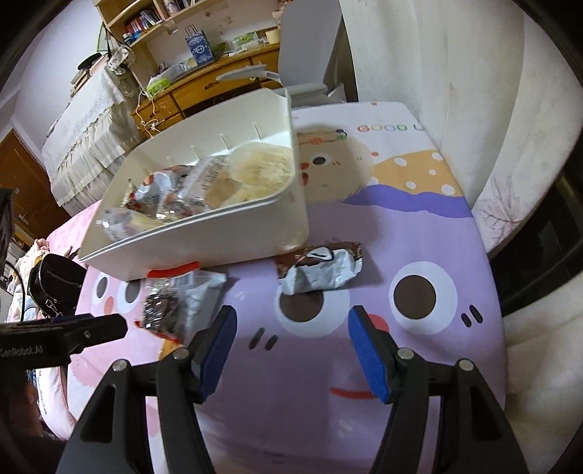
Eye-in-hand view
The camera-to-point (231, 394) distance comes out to 16 cm.
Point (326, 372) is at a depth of 16 cm.
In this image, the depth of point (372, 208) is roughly 22 cm.
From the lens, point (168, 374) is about 6 cm away.
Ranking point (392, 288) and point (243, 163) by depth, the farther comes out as point (243, 163).
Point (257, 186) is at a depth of 24 cm.
